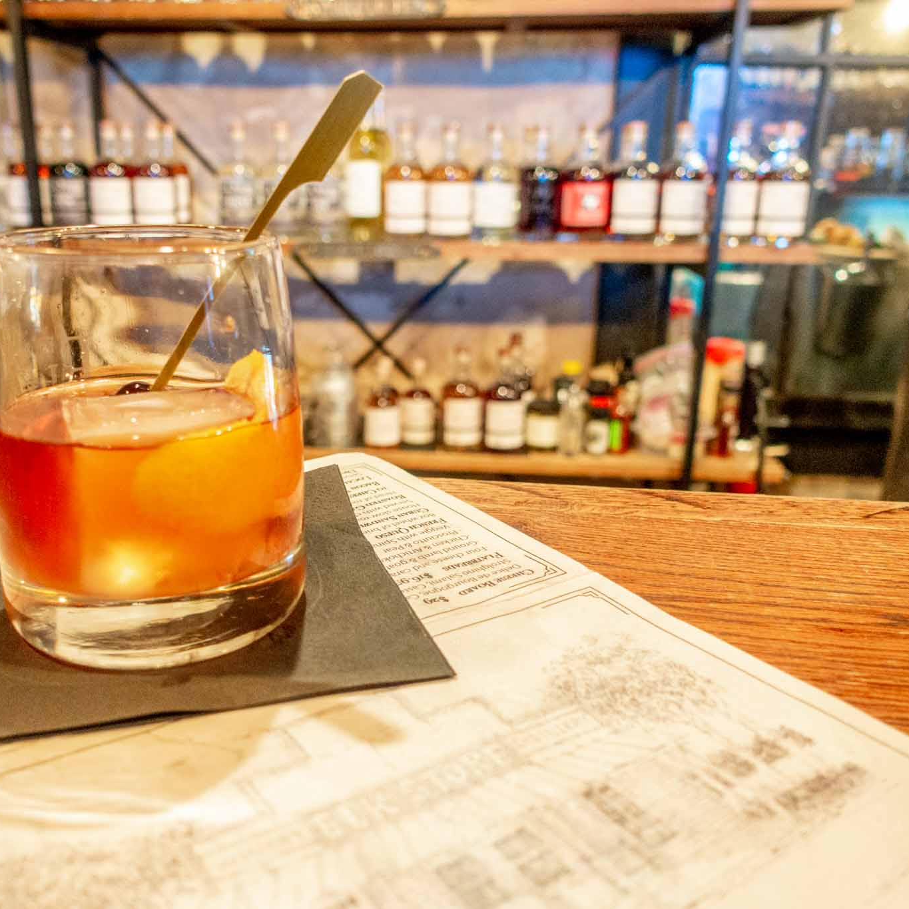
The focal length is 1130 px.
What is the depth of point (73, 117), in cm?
246.8
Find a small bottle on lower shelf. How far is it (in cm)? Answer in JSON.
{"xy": [462, 407], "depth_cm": 229.4}
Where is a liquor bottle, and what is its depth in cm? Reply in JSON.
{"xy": [366, 174], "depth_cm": 214.5}
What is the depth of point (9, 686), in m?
0.815
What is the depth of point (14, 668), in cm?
82.9
